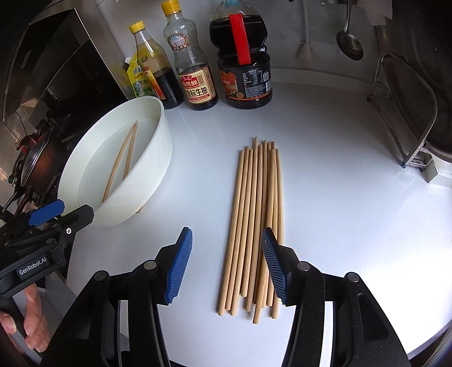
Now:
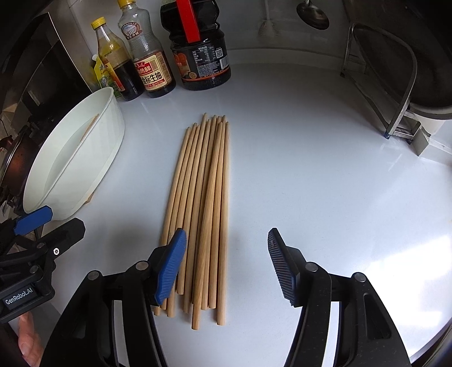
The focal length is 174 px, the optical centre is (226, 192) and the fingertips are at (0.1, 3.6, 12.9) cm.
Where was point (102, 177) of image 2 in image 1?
[154, 191]
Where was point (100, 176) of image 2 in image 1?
[153, 190]
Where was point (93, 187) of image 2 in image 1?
[146, 200]
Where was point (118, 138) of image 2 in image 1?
[169, 153]
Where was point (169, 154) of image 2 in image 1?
[225, 175]
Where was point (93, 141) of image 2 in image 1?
[151, 157]
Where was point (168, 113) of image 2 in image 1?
[214, 129]
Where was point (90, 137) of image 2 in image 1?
[148, 154]
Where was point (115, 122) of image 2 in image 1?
[167, 137]
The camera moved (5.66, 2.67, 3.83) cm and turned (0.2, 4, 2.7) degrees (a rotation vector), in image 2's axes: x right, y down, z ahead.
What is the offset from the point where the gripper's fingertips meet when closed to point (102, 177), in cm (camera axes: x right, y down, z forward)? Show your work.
In image 1: (154, 191)
Lens distortion: too large to triangulate
Depth ≈ 21.2 cm
Right of the camera ≈ -18.8 cm
Down from the camera ≈ -2.3 cm
From the fingertips = (right, down, depth) − fingertips = (-18.8, -2.3, 21.2) − (0.1, 3.6, 12.9) = (-18.9, -5.9, 8.3) cm
Would the fingertips close on that exact spot? no
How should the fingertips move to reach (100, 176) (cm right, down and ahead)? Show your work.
In image 1: (153, 190)
Lens distortion: too large to triangulate
Depth ≈ 20.8 cm
Right of the camera ≈ -18.8 cm
Down from the camera ≈ -2.4 cm
From the fingertips = (right, down, depth) − fingertips = (-18.8, -2.4, 20.8) − (0.1, 3.6, 12.9) = (-18.9, -6.0, 7.9) cm
Would the fingertips close on that exact spot? no
